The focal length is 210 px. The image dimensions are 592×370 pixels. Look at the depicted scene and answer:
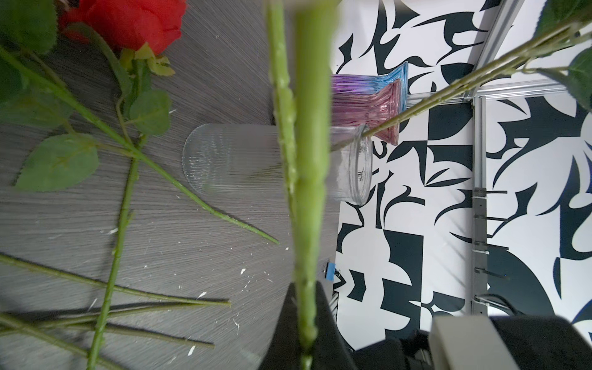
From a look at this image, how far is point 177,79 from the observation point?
0.751 feet

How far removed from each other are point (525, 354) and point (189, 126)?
29.5 centimetres

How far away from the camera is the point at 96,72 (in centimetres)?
17.0

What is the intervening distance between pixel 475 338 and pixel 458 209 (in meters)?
0.776

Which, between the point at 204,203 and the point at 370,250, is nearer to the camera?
the point at 204,203

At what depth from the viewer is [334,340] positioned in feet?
0.203

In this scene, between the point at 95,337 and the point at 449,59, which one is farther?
the point at 449,59

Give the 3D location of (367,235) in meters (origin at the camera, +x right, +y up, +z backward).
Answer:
(0.251, -0.214, -0.810)

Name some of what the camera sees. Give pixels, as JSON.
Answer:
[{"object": "thick green flower stem", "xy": [309, 179]}, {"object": "clear ribbed vase", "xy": [224, 160]}]

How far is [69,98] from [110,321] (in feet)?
0.583

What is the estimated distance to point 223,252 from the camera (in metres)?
0.298

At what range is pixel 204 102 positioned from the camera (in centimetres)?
26.0

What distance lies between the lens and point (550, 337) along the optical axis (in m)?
0.071

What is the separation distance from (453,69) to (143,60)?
0.799 meters

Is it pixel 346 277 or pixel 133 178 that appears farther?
pixel 346 277

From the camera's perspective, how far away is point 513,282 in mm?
612

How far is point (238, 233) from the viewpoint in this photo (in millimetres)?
323

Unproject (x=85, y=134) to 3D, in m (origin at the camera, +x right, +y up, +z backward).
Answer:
(-0.170, 0.031, -0.161)
